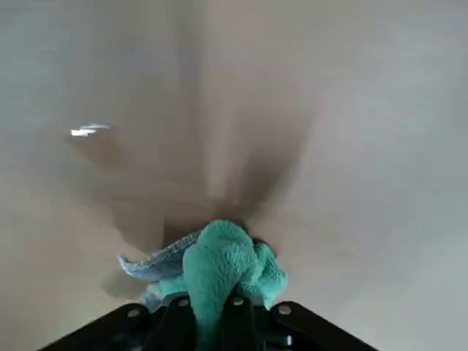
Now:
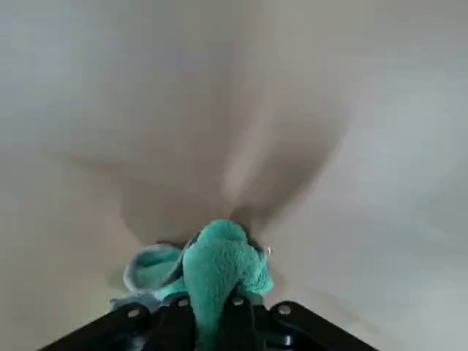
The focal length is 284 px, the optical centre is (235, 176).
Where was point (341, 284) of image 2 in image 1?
[222, 166]
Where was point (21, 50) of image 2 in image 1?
out of view
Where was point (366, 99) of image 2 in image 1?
out of view
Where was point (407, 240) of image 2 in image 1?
[258, 61]
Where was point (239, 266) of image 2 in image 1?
moved
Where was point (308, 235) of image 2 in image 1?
[140, 94]
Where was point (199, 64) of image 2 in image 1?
out of view
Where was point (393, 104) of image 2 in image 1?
out of view
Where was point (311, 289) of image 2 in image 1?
[194, 185]
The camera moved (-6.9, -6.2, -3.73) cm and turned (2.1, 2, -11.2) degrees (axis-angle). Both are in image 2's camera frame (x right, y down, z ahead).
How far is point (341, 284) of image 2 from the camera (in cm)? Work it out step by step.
Match in image 1: (222, 166)
Lens distortion: small
Corrected for the turn = (222, 166) rotated by (-2.1, -2, 11.2) degrees = (213, 173)
Parallax in x = 213 - 341 = -128 px
Pixels from centre = 213 - 235 = -22 px
Depth = (focal length × move right - pixels from centre × move ahead) / parallax = (284 × (-6.9) - (-22) × (-3.73)) / (-128) = (-1959.6 - 82.06) / (-128) = -2041.66 / (-128) = 16.0 cm
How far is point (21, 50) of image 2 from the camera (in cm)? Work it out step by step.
Match in image 1: out of view, so can't triangulate
Depth ≈ 11.3 cm
